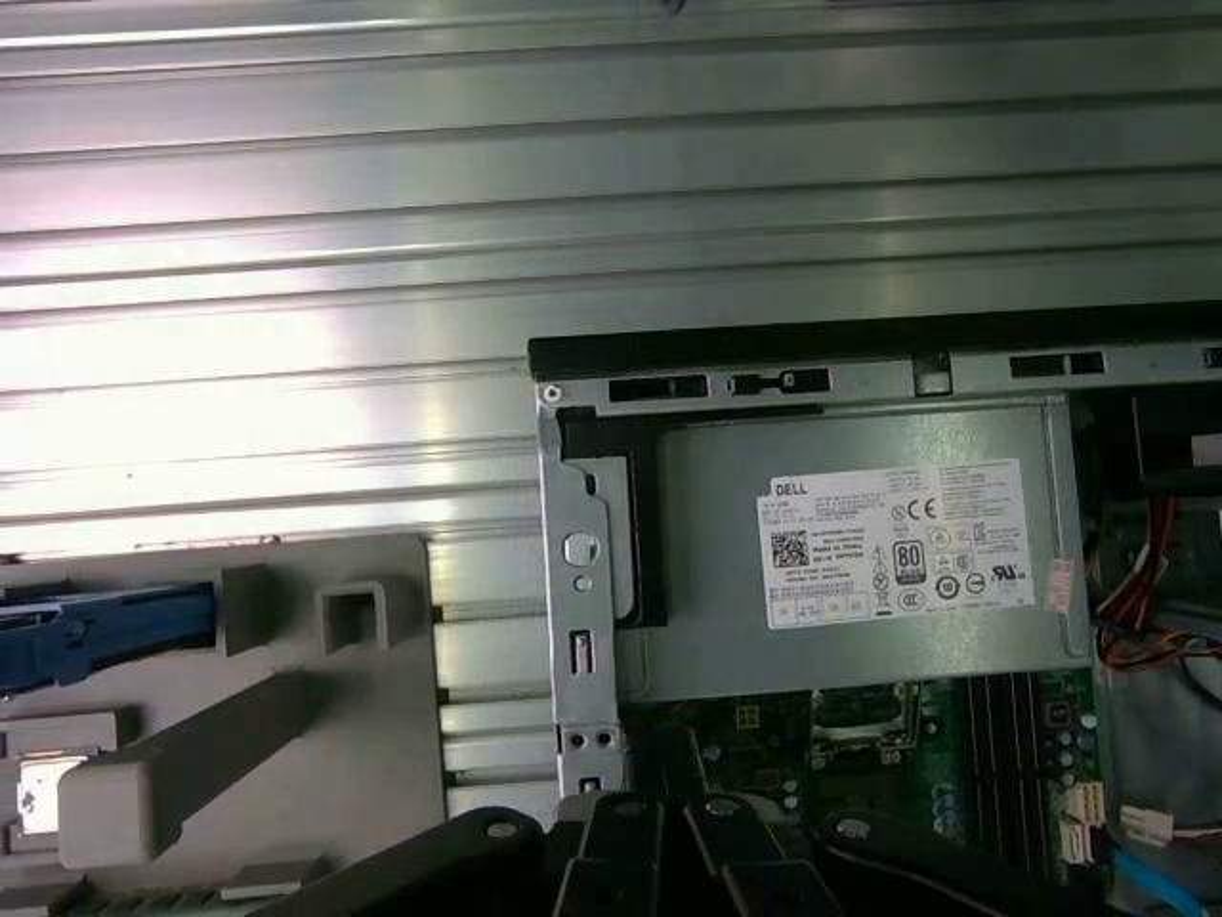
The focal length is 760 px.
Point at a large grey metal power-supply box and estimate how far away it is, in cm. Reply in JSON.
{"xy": [860, 554], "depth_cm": 21.4}
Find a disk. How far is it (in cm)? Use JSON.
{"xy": [96, 637], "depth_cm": 24.7}
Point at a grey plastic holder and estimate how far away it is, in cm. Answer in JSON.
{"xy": [289, 709], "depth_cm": 34.1}
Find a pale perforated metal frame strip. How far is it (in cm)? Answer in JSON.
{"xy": [583, 575], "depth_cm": 19.7}
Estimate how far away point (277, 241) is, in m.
0.375
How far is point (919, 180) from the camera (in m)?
0.385
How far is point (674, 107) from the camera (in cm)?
38.3
